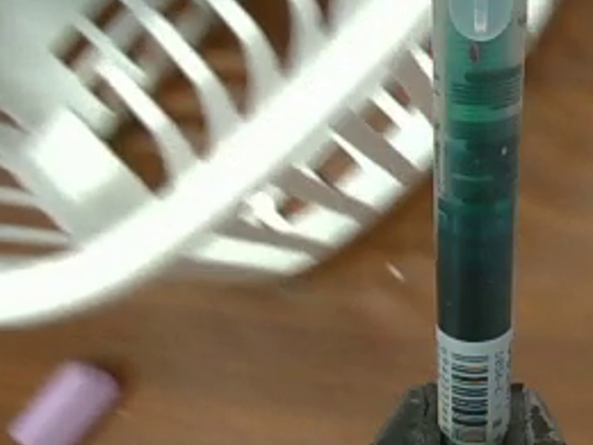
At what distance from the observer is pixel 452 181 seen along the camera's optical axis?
99 millimetres

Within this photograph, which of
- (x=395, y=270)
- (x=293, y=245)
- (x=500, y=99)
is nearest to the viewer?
(x=500, y=99)

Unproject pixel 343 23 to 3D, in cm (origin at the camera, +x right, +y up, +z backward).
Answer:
(2.0, 7.9, -36.9)

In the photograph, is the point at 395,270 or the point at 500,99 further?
the point at 395,270

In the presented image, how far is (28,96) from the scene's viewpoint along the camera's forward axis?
0.417 metres

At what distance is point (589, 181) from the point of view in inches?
13.22

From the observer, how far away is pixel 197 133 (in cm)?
39.2

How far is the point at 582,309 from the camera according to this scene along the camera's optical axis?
1.080 ft

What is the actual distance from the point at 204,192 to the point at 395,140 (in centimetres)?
16.0

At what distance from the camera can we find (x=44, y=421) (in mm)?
383

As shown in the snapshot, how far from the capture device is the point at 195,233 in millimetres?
212

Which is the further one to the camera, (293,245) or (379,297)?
(379,297)

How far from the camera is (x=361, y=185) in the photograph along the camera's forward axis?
0.353 meters

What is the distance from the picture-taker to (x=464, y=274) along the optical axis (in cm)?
10.3

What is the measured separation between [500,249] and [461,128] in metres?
0.016

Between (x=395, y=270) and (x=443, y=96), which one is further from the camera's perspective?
(x=395, y=270)

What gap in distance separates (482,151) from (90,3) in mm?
354

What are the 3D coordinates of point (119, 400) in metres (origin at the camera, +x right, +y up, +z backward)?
(-0.073, -0.076, -0.395)

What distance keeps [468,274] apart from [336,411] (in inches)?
10.45

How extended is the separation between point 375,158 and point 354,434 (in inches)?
4.88

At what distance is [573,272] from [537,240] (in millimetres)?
19

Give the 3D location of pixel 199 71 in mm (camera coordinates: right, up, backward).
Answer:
(-34, 55, -350)

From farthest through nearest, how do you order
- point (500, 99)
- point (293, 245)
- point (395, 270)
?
point (395, 270) > point (293, 245) > point (500, 99)
